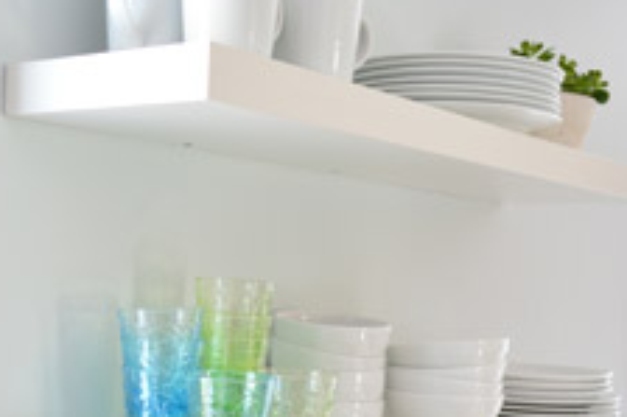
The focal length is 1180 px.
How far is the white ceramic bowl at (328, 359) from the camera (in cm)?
140.7
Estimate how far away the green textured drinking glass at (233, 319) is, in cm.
124.2
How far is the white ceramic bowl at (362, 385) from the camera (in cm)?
141.5
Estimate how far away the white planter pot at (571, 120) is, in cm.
180.5
